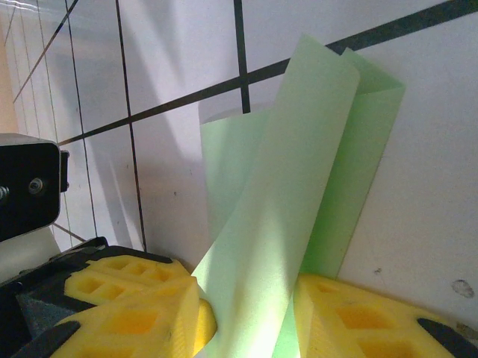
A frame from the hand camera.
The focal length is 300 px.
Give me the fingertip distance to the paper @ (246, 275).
0.6 centimetres.
